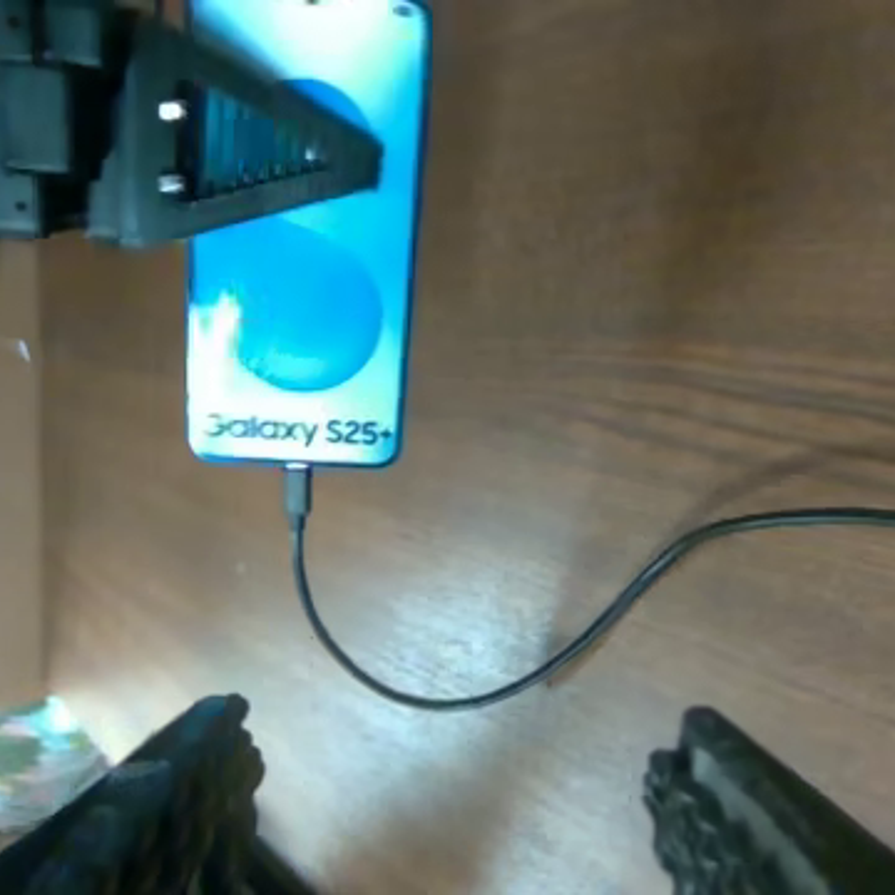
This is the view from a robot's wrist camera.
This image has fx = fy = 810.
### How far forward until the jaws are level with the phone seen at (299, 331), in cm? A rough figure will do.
17 centimetres.

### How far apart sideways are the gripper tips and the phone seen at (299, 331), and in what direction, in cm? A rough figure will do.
Just about 5 centimetres to the left.

